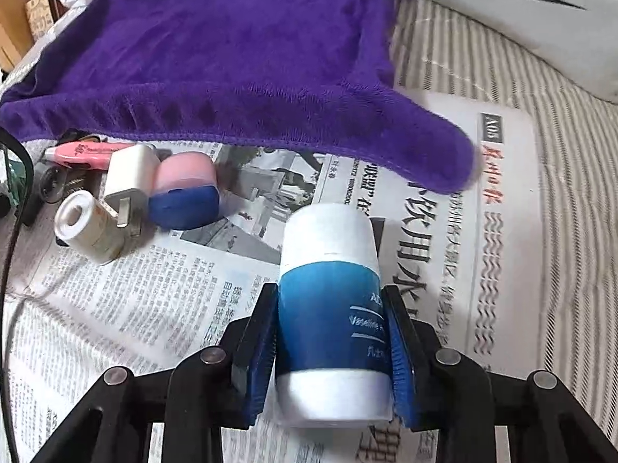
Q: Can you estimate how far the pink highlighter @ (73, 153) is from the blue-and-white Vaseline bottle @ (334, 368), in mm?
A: 195 millimeters
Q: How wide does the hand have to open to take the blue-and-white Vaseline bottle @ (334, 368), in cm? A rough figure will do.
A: 3 centimeters
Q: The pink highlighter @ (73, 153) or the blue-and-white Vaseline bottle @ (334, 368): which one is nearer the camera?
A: The blue-and-white Vaseline bottle
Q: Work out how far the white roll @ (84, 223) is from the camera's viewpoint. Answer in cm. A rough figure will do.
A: 12 centimeters
